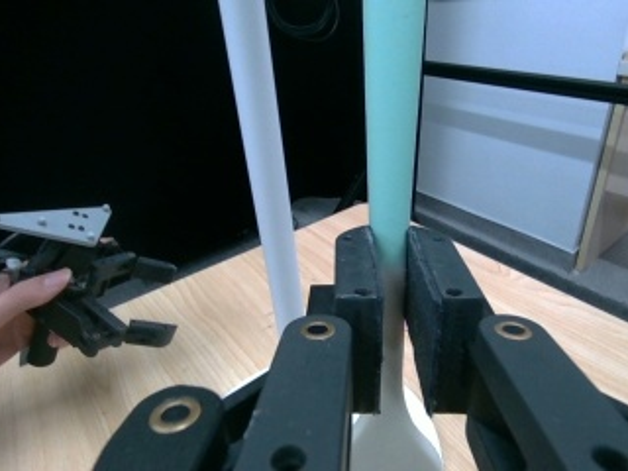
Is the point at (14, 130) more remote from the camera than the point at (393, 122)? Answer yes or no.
yes

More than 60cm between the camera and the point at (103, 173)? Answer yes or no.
yes

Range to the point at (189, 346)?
about 49cm

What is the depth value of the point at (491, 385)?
about 6cm

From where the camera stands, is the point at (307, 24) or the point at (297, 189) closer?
the point at (307, 24)

